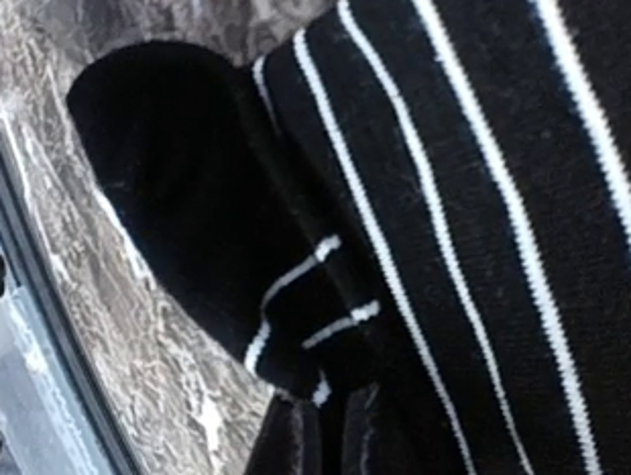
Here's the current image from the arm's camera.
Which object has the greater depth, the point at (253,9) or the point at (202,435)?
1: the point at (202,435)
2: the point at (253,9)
1
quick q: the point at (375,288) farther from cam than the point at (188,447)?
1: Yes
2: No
2
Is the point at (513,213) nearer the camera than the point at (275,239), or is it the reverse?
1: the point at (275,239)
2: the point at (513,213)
2
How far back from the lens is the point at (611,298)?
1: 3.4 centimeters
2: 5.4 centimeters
2
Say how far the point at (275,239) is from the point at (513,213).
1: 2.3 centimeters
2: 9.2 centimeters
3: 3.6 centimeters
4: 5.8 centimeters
3
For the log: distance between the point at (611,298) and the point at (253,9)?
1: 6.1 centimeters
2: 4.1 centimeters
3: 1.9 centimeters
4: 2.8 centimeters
1
